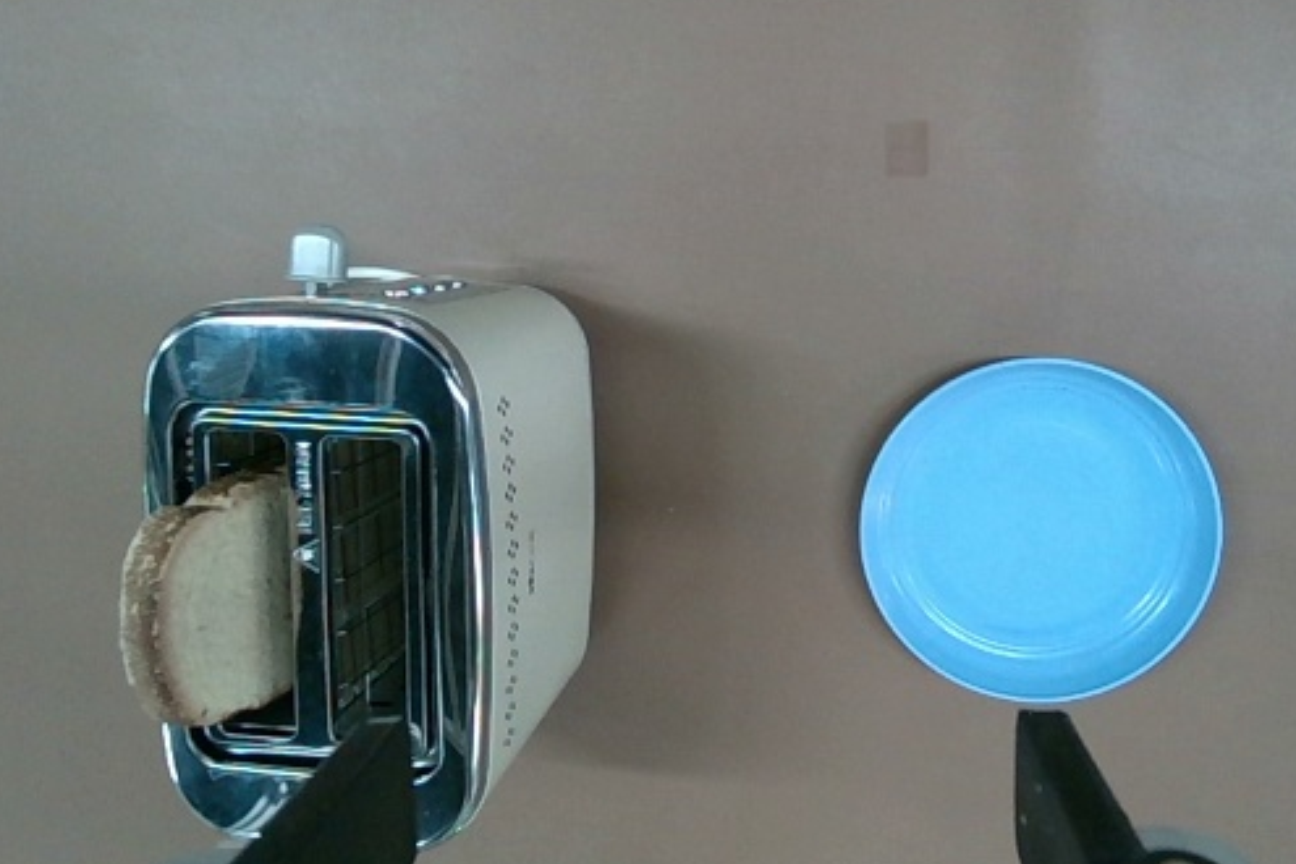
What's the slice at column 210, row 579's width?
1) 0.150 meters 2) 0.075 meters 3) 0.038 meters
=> 2
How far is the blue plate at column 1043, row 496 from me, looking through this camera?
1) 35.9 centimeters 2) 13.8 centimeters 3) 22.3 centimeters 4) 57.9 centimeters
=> 4
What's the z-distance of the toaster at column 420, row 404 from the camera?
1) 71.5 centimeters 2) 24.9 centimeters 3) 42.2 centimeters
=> 3
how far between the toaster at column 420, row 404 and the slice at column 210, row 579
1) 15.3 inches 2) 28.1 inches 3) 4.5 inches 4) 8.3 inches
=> 3
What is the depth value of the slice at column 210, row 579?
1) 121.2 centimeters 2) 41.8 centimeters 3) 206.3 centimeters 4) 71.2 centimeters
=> 2
